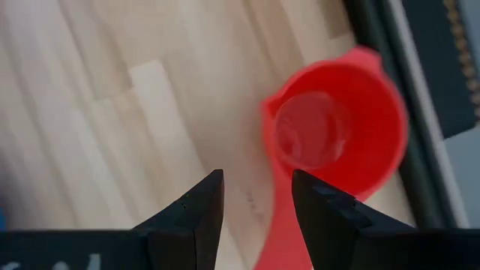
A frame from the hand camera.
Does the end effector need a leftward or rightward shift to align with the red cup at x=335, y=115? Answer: Right.
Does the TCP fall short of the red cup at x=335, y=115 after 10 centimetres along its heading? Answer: No.
